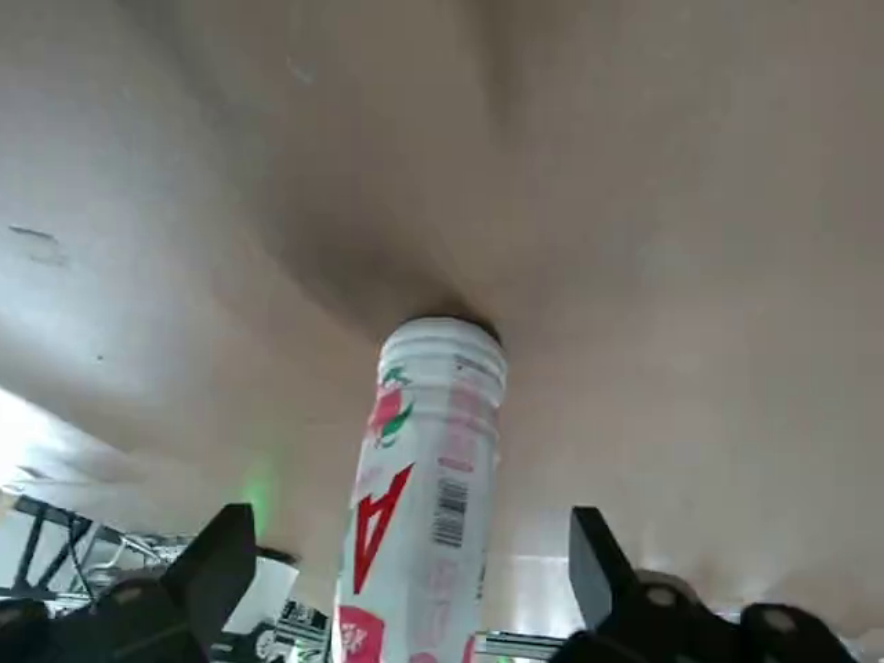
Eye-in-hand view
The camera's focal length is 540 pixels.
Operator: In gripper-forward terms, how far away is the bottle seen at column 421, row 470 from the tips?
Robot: Around 2.5 inches to go.
